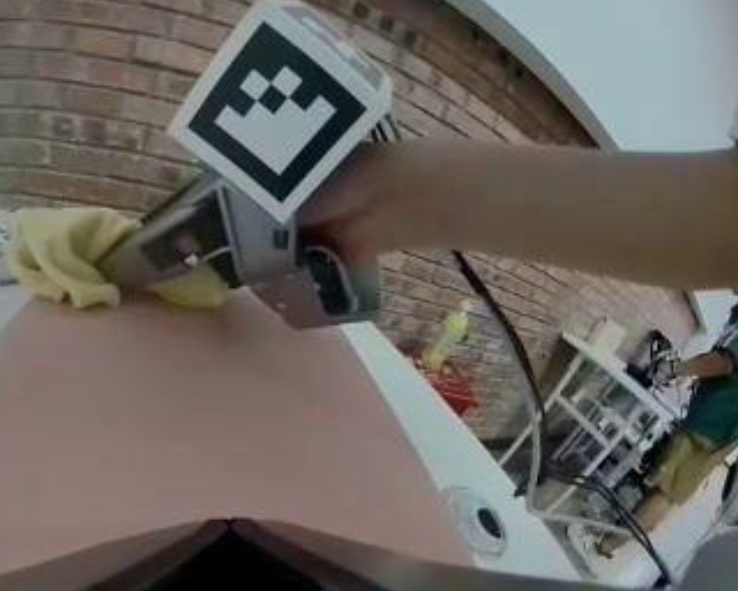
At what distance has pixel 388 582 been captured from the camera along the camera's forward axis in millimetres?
60

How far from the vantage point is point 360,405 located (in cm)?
19.5

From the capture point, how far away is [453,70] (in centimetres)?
88.1

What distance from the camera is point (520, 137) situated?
1.08m

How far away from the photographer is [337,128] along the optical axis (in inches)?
5.34

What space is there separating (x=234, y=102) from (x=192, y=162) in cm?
63.8

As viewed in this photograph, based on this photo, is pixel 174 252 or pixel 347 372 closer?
pixel 174 252

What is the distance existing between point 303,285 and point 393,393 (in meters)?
0.21

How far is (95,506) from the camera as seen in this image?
78 mm

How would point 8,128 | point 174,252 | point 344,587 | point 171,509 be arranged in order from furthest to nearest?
point 8,128 > point 174,252 > point 171,509 > point 344,587

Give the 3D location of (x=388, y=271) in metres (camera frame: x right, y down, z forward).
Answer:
(0.055, -0.068, 1.027)

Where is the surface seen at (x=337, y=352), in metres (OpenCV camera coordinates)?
(-0.021, 0.039, 0.246)

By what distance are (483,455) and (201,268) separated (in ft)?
1.02

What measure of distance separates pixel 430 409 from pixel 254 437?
0.883ft

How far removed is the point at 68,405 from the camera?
97 mm

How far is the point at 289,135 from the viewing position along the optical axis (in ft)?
0.44

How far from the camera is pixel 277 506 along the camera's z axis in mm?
117

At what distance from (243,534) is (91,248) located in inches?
7.42

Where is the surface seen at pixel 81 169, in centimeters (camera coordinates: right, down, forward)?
(-53.4, -28.4, 52.4)

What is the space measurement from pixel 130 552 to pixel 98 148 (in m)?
0.75

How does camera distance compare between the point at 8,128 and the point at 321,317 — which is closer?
the point at 321,317

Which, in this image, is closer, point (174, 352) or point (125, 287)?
point (174, 352)

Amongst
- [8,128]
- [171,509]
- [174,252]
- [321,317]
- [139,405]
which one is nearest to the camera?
[171,509]
